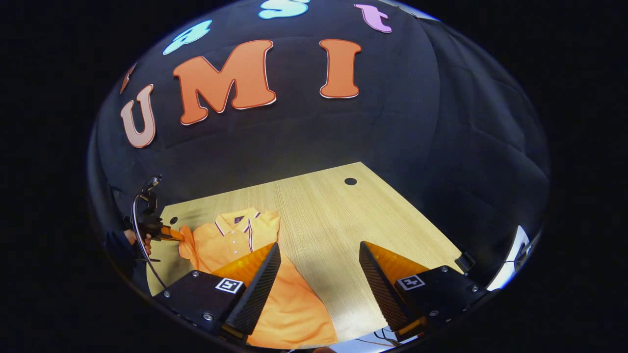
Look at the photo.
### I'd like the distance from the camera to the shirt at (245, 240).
Somewhere near 39.7 centimeters.

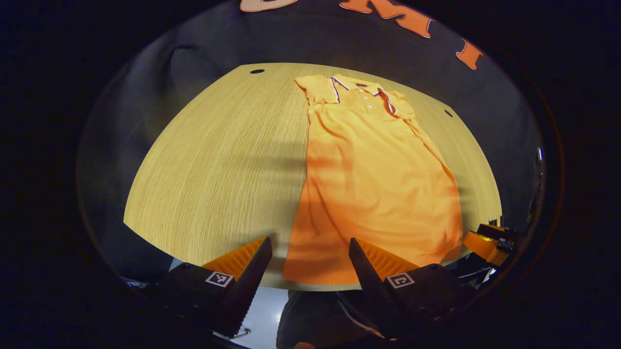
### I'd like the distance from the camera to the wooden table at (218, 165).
Somewhere near 21.4 centimeters.

